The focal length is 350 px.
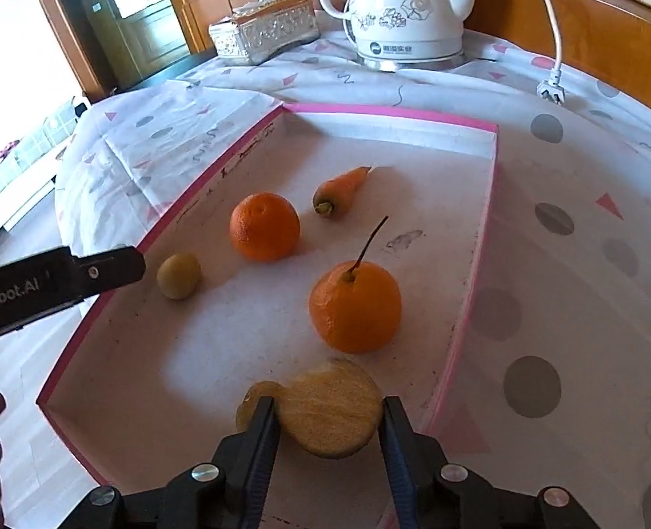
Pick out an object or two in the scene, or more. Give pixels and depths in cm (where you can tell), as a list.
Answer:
- yellow-green round fruit [178, 276]: 18.9 cm
- small carrot [340, 189]: 21.1 cm
- pink-rimmed shallow cardboard box [467, 279]

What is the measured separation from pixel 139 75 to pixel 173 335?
14.280 ft

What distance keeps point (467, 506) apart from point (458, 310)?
11.5 cm

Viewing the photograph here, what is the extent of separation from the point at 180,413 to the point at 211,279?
0.273 ft

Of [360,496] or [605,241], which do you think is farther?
[605,241]

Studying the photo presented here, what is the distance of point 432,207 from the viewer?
0.213 metres

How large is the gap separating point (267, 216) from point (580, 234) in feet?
0.645

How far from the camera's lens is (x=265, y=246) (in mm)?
186

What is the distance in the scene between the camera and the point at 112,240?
0.882ft

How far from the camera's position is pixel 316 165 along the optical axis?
0.869 feet

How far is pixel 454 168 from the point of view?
23.5 centimetres

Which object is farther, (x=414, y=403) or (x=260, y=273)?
(x=260, y=273)

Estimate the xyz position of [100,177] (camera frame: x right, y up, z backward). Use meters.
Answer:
(-0.285, 0.121, -0.374)

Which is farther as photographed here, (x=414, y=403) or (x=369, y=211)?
(x=369, y=211)

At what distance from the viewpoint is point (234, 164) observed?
0.263m

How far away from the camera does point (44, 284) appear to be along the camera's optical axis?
93mm

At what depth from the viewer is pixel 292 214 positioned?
0.193 meters

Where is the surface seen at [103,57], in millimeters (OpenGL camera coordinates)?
(-2433, 2416, -2840)
